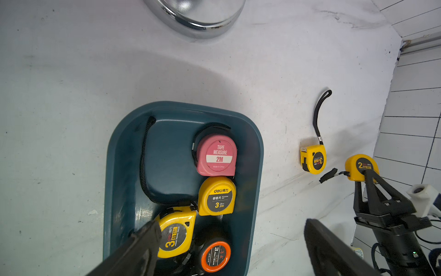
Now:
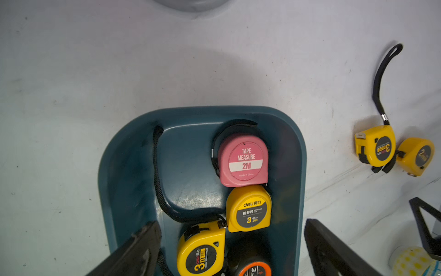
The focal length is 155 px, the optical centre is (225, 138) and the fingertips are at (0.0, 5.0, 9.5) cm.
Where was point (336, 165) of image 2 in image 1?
[286, 171]
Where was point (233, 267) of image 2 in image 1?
[199, 246]
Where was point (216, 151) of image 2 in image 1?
[196, 145]
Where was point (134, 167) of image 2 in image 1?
[125, 148]
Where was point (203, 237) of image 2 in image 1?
[176, 216]
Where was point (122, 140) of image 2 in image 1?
[127, 124]
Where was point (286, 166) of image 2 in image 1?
[250, 163]
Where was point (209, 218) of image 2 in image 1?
[183, 202]
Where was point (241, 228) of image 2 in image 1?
[210, 211]
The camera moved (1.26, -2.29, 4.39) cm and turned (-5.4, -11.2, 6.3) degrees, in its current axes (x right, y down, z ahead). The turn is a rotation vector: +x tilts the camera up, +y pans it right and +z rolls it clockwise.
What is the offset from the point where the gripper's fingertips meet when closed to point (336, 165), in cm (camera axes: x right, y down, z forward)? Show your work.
Match in image 1: (286, 171)
Lens distortion: small
Corrected for the turn = (286, 171) rotated by (5.4, 11.2, -6.3) degrees = (326, 149)
Disparity in y = 149 − 165 = -16 px
Pixels from centre = 149 − 138 = 11 px
Depth = (focal length × move down − pixels from centre × move ahead) ÷ disparity = (155 × (-2.29) − 11 × 4.39) ÷ (-16) = (-354.95 − 48.29) ÷ (-16) = -403.24 ÷ (-16) = 25.2 cm
Right of the camera ≈ 17.9 cm
Down from the camera ≈ 4.2 cm
From the fingertips = (right, down, depth) − fingertips = (17.9, 4.2, 25.2) − (0.0, 5.0, 9.5) = (17.9, -0.8, 15.7) cm
Would the fingertips close on that exact spot? no
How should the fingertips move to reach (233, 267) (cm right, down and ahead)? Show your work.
Match in image 1: (199, 246)
Lens distortion: small
Corrected for the turn = (199, 246) rotated by (5.4, 11.2, -6.3) degrees = (241, 225)
Disparity in y = 225 − 267 = -42 px
Pixels from centre = 225 − 138 = 87 px
Depth = (focal length × move down − pixels from centre × move ahead) ÷ disparity = (155 × (-2.29) − 87 × 4.39) ÷ (-42) = (-354.95 − 381.93) ÷ (-42) = -736.88 ÷ (-42) = 17.5 cm
Right of the camera ≈ 0.9 cm
Down from the camera ≈ 13.7 cm
From the fingertips = (right, down, depth) − fingertips = (0.9, 13.7, 17.5) − (0.0, 5.0, 9.5) = (0.9, 8.7, 8.0) cm
Would the fingertips close on that exact spot? no
